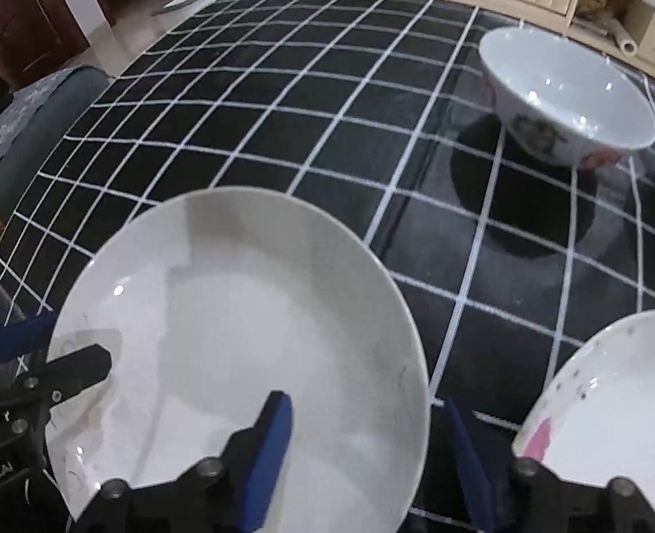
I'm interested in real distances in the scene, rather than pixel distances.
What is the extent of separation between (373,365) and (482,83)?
0.726 ft

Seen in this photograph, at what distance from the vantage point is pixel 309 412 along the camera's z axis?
0.421 feet

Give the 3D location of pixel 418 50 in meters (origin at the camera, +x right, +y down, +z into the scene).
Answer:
(0.069, -0.184, 0.244)

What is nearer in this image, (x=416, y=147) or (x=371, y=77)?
(x=416, y=147)

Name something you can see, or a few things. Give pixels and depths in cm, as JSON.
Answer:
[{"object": "large white plate", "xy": [251, 378], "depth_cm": 13.9}, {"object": "patterned bowl", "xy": [564, 93], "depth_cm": 17.3}]

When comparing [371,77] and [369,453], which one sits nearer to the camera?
[369,453]

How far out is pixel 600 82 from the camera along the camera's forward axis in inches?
6.07

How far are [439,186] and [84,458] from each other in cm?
23.3

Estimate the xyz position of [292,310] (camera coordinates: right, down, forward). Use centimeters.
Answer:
(-1.5, 1.9, 14.8)

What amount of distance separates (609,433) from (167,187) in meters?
0.281

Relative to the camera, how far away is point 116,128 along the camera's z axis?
260 mm

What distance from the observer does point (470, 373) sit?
0.439ft

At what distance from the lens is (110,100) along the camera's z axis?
29.2cm

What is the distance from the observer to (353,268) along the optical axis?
0.436 feet

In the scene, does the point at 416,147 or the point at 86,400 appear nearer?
the point at 86,400

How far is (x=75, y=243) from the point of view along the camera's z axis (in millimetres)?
206

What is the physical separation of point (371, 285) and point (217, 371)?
7.7cm

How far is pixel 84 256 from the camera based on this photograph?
198 mm
